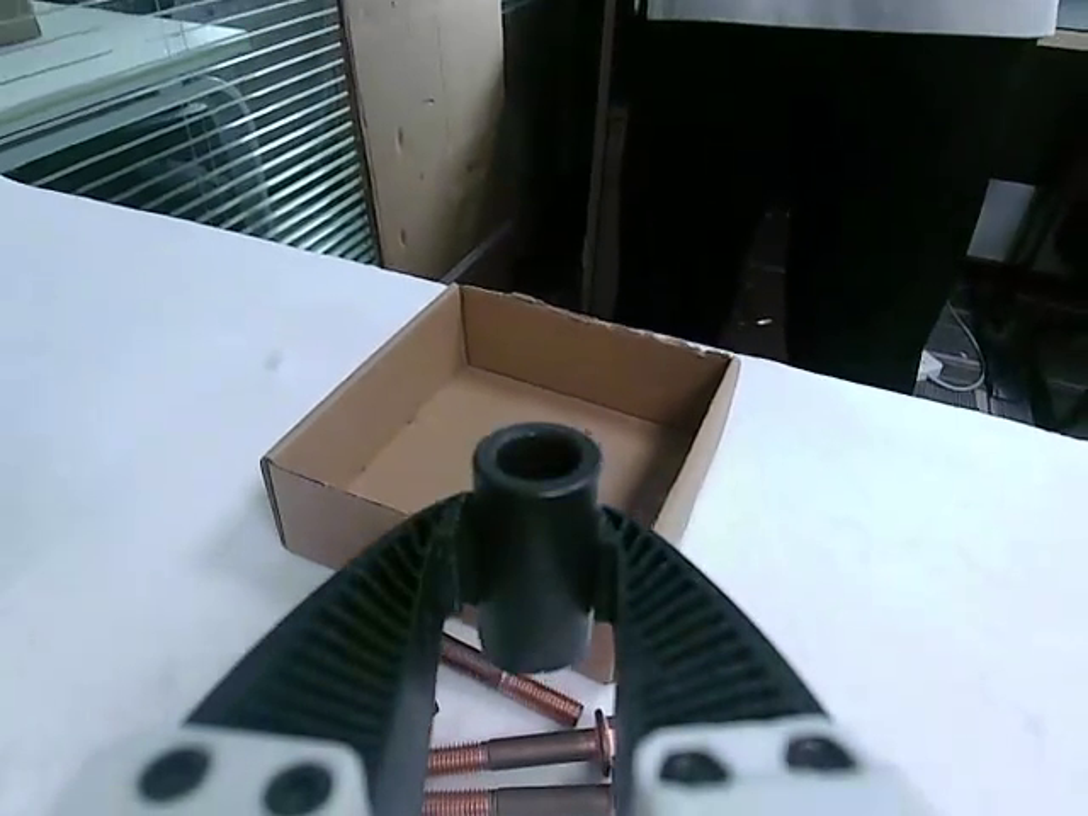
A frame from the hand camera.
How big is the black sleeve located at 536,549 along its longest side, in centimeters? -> 4 centimeters
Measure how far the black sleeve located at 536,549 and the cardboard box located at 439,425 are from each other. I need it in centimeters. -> 27 centimeters
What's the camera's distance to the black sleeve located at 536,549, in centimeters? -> 12 centimeters
